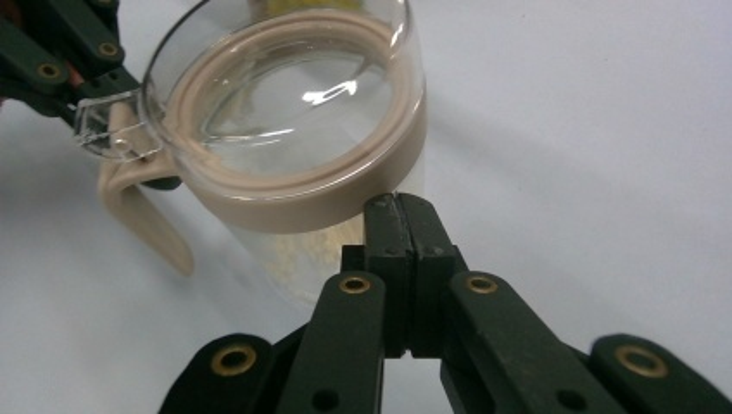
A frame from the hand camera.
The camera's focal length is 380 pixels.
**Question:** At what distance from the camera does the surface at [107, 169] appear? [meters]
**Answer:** 0.130 meters

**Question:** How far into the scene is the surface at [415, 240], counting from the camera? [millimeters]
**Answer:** 81 millimeters

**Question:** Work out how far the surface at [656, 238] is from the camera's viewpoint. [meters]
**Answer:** 0.164 meters

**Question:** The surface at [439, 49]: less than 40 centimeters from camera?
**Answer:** yes

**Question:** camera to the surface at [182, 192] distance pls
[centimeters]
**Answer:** 21.7 centimeters

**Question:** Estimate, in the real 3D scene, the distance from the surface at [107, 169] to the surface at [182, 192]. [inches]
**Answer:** 3.5 inches

